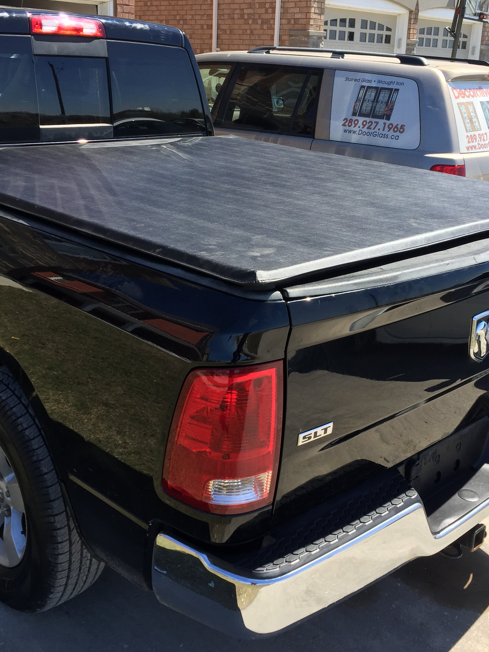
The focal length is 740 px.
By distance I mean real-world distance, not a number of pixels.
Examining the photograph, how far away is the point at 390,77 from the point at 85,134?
302cm

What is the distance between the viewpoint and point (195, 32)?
14.6 metres

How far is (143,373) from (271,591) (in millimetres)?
628

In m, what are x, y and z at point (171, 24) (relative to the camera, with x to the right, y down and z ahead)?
(-1.49, -6.16, 14.90)

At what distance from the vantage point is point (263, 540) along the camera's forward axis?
197 cm

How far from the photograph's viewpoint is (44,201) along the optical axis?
2.42 meters

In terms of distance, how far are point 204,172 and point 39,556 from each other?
166 centimetres

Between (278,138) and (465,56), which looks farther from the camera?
(465,56)

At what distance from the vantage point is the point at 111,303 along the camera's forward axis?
6.57 feet

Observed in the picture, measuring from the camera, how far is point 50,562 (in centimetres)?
244

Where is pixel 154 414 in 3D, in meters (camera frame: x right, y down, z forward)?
(-0.23, 0.23, 1.94)

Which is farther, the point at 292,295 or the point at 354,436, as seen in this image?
the point at 354,436

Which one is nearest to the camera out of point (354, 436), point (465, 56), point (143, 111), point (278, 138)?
point (354, 436)

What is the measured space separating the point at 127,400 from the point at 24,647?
3.91ft

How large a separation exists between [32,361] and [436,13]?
15.2 m

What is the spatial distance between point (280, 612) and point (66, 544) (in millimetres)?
838

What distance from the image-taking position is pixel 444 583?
3.08 metres

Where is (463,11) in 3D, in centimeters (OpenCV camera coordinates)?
(377, -541, 1246)

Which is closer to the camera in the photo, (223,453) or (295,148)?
(223,453)

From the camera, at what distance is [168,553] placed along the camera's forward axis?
6.42 ft

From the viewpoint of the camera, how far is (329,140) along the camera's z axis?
6.16m

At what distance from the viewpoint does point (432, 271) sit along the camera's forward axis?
2.07m

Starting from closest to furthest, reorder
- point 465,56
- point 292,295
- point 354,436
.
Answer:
point 292,295, point 354,436, point 465,56
